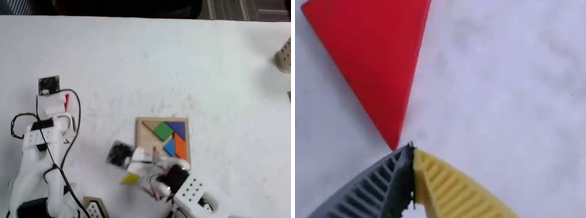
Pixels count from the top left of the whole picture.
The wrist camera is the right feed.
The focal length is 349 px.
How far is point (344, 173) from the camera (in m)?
0.145
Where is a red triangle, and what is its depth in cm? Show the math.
Position in the image: (377, 27)
Endpoints: (301, 6), (423, 33)
Size in pixels = sqrt((423 - 301)^2 + (33 - 6)^2) = 125 px
Real size: about 5.0 cm
Depth = focal length * real size / size in pixels = 349 * 5.0 / 125 = 14.0 cm
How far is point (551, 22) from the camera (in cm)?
14.1
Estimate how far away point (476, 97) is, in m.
0.143
